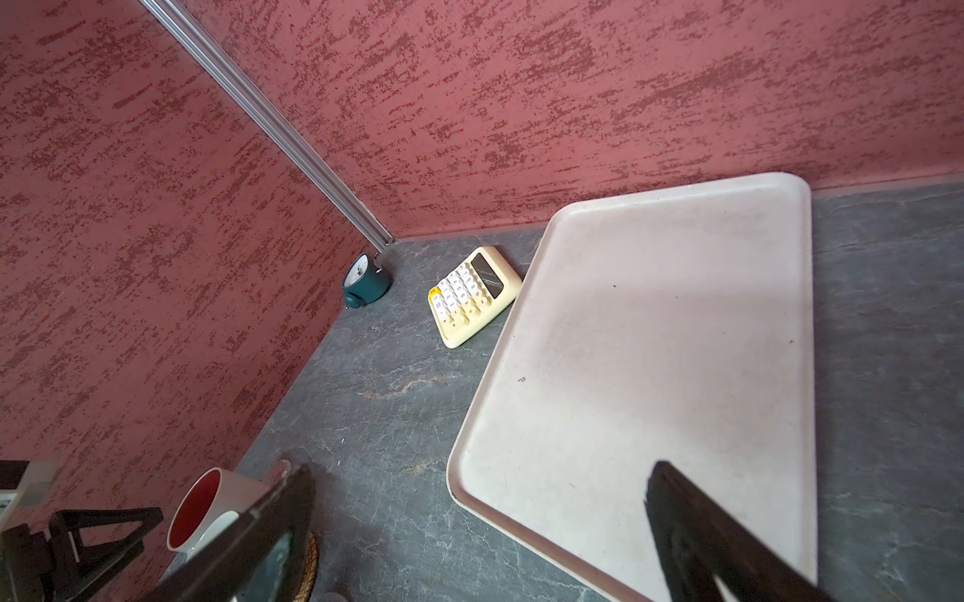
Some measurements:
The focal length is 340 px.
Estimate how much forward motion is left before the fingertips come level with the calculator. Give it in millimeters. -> 359
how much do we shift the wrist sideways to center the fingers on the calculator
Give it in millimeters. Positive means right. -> 7
